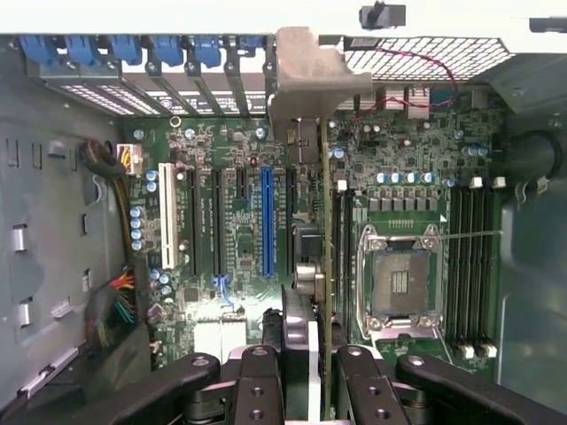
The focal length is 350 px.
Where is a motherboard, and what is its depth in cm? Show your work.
Position in the image: (227, 212)
Edges: (131, 223), (492, 235)
Size in pixels = sqrt((492 - 131)**2 + (235 - 223)**2) = 361 px
Actual size ~ 30.9 cm
Depth = focal length * actual size / size in pixels = 350 * 30.9 / 361 = 30.0 cm
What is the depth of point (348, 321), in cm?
30.6
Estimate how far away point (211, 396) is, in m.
0.092
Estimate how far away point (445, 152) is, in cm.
29.9
